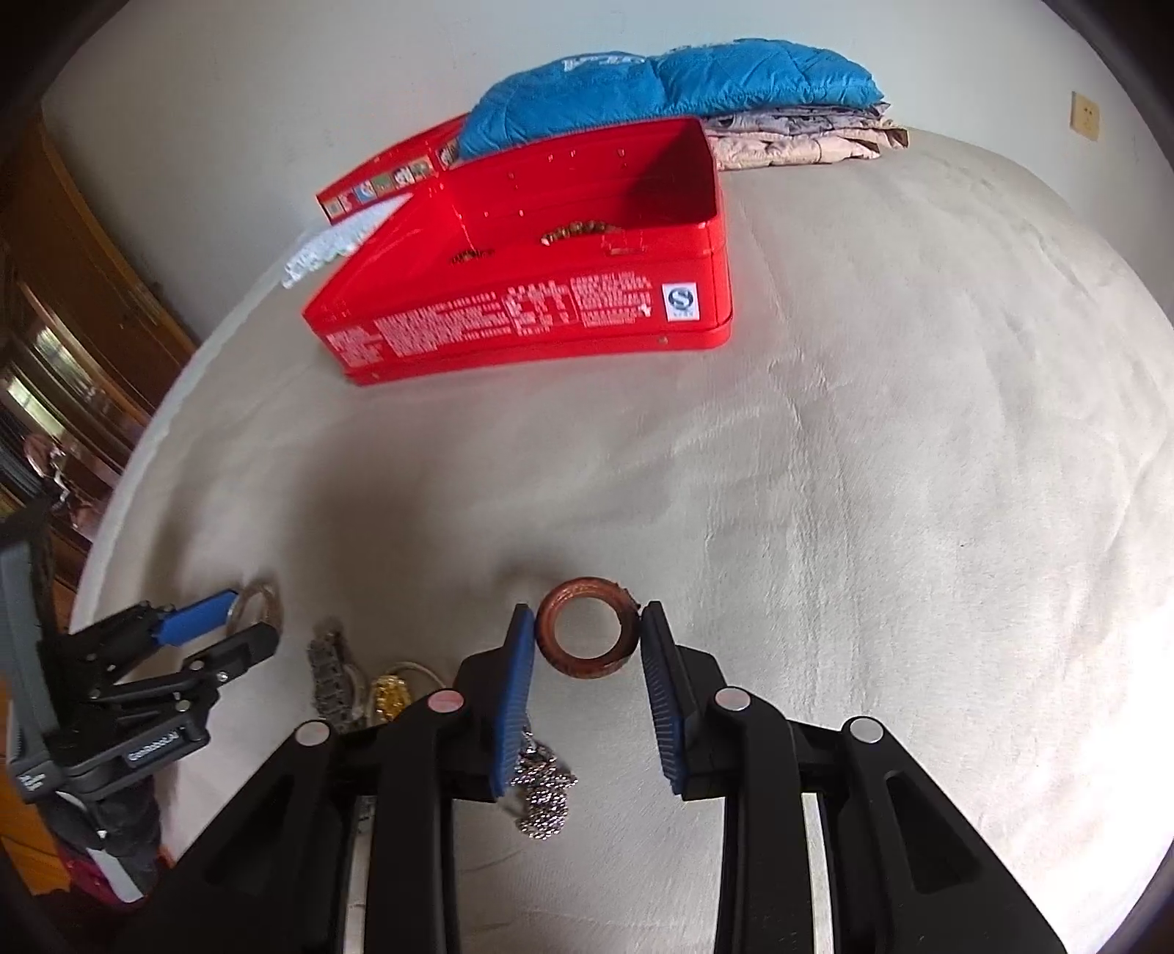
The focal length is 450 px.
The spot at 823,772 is 2.5 inches above the bed.
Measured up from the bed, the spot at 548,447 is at 0.0 inches.
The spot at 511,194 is 0.8 inches above the bed.
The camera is 5.9 inches above the bed.
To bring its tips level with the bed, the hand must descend 0.9 inches.
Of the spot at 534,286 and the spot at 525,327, the spot at 534,286 is higher.
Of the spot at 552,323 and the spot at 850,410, the spot at 552,323 is higher.
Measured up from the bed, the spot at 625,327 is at 0.6 inches.
